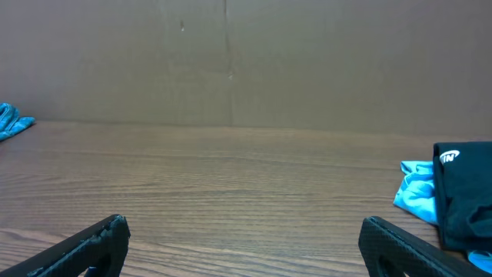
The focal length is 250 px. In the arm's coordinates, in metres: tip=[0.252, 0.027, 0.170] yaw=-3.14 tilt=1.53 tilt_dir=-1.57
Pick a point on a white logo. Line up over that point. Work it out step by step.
White logo: at (448, 156)
Where the gripper would land: below the image
Gap right in the image ≈ 0.288 m
Gap up in the image ≈ 0.236 m
Image right, in the arm's axes = (cos(yaw), sin(yaw)) = (cos(-3.14), sin(-3.14)) = (-1.000, -0.002)
Image up, in the arm's axes = (-sin(yaw), cos(yaw)) = (0.002, -1.000)
Move = gap right × image right + gap up × image up = 0.288 × (-1.000, -0.002) + 0.236 × (0.002, -1.000) = (-0.288, -0.237) m
Goal = tip + move = (0.252, 0.027) + (-0.288, -0.237) = (-0.036, -0.210) m
Length of the move = √((-0.288)² + (-0.237)²) = 0.373 m
Lined up already (within 0.02 m)? 0.373 ≥ 0.02, so no
